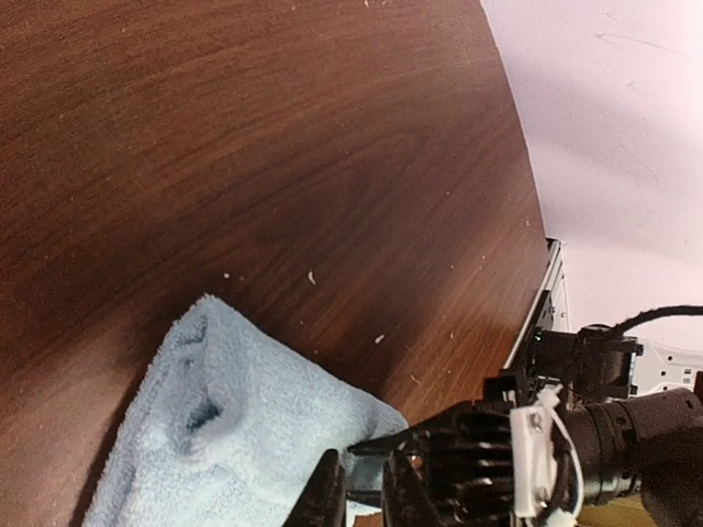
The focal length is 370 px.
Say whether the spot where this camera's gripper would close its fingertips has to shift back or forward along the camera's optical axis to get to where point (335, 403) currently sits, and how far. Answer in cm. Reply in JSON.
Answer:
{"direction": "forward", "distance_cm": 7.9}

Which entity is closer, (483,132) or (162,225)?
(162,225)

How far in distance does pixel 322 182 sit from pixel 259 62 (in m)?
0.07

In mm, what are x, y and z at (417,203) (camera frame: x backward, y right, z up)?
(-262, 41, 51)

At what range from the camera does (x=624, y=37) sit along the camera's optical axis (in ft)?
1.06

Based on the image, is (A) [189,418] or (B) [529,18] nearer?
(A) [189,418]

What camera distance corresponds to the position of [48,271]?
0.10 meters

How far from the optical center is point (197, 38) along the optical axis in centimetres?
13.5

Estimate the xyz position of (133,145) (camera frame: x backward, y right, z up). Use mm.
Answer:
(-122, -91, 52)

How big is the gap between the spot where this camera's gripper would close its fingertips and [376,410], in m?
0.11

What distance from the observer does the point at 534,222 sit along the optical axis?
1.518ft

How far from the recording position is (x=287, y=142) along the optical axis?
17.8 cm

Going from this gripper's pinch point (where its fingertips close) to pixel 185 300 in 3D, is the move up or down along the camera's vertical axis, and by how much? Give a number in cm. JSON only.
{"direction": "up", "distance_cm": 4.2}

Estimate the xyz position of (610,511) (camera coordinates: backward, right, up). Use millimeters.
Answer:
(-335, 322, -306)

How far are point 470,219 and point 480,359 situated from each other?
14.0cm

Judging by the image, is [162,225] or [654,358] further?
[654,358]

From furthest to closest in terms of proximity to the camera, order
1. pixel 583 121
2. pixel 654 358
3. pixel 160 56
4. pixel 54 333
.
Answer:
pixel 583 121, pixel 654 358, pixel 160 56, pixel 54 333

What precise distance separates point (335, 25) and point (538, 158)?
1.325ft

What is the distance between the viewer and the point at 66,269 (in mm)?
107

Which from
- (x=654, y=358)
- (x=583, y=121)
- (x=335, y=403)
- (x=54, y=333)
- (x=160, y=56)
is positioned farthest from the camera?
(x=583, y=121)

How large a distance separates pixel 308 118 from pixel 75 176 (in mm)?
122

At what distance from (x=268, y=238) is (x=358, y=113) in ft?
0.33

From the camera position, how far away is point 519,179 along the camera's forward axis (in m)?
0.42

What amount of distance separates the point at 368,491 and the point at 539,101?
503 millimetres

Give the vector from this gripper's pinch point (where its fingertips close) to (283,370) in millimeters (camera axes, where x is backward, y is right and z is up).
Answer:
(-58, -34, 12)

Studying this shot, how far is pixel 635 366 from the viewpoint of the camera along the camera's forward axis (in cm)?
33.1

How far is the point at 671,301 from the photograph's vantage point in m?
0.49
